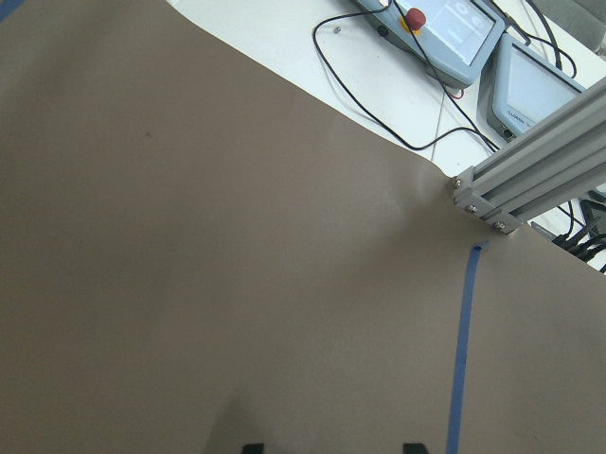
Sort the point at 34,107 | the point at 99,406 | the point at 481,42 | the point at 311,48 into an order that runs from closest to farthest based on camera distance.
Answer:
the point at 99,406
the point at 34,107
the point at 311,48
the point at 481,42

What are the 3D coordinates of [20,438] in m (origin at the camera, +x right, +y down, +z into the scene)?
(-0.135, 0.099, 0.208)

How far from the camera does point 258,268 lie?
29.6 cm

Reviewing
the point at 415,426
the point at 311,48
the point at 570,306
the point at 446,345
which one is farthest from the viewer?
the point at 311,48

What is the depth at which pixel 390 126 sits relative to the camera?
574 mm

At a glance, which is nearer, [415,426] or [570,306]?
[415,426]

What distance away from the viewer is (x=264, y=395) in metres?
0.26

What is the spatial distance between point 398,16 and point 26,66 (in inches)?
19.60

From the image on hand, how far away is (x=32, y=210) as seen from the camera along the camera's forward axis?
0.820ft

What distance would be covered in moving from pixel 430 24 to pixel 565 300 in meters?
0.45

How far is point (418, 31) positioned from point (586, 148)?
394 millimetres

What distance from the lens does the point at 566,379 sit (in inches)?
14.83

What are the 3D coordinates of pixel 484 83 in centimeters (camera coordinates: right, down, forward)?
(29.1, -23.5, 70.9)

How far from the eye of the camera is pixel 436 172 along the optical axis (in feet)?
1.33

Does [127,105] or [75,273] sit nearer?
[75,273]

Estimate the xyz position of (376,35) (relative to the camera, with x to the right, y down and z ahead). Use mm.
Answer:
(106, -282, 640)

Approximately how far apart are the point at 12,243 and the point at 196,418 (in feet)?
0.46

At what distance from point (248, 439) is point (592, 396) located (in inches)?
12.31

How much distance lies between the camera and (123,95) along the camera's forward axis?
11.99 inches

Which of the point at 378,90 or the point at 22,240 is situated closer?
the point at 22,240

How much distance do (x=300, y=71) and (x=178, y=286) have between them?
1.200ft

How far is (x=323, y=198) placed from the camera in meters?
0.34

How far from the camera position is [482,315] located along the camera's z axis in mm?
364
